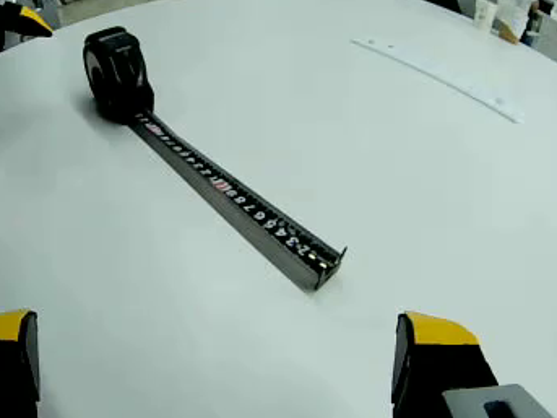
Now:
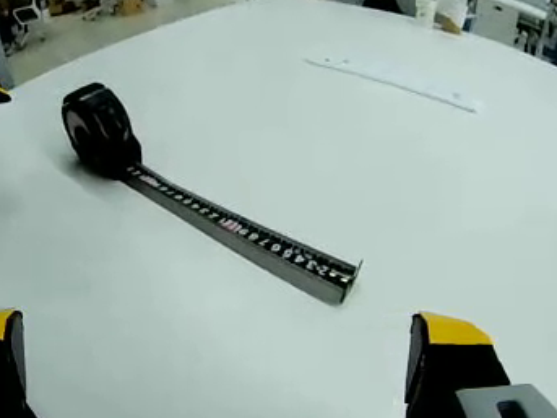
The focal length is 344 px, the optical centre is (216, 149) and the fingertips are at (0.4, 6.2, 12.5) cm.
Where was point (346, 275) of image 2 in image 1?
[326, 261]
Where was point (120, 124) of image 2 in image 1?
[134, 69]
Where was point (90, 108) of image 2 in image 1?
[107, 50]
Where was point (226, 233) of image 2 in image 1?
[214, 192]
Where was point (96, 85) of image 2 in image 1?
[118, 28]
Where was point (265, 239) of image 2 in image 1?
[251, 205]
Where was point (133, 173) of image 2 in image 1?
[141, 119]
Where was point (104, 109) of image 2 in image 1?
[120, 52]
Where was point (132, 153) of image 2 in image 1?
[144, 100]
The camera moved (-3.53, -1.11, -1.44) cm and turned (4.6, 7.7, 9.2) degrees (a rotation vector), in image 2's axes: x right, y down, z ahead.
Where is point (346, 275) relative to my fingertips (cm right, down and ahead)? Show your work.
In image 1: (326, 261)
Lens distortion: too large to triangulate
Depth by eye ≈ 20.5 cm
Right of the camera ≈ 8.5 cm
Down from the camera ≈ 8.3 cm
From the fingertips = (right, down, depth) − fingertips = (8.5, 8.3, 20.5) − (0.4, 6.2, 12.5) = (8.1, 2.1, 8.0) cm
Between the fingers? no
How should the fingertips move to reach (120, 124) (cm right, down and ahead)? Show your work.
In image 1: (134, 69)
Lens distortion: small
Without the rotation = (134, 69) rotated by (-4.6, -7.7, -9.2) degrees = (75, 113)
Parallax in x = 75 − 120 = -45 px
Pixels from centre = 75 − 216 = -141 px
Depth = (focal length × move right − pixels from centre × move ahead) / parallax = (344 × (-3.53) − (-141) × (-1.44)) / (-45) = (-1214.32 − 203.04) / (-45) = -1417.36 / (-45) = 31.5 cm
Right of the camera ≈ -9.1 cm
Down from the camera ≈ -2.3 cm
From the fingertips = (right, down, depth) − fingertips = (-9.1, -2.3, 31.5) − (0.4, 6.2, 12.5) = (-9.5, -8.5, 19.0) cm
Between the fingers? no
